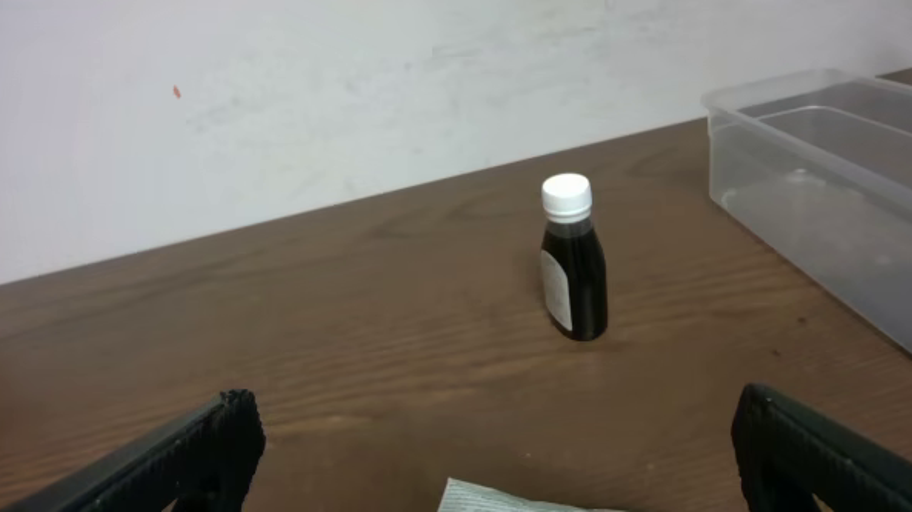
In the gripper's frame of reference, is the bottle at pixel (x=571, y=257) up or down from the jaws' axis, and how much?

down 7.8 centimetres

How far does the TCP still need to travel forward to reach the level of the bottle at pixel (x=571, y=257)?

20.5 centimetres

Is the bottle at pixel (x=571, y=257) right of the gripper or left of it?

right

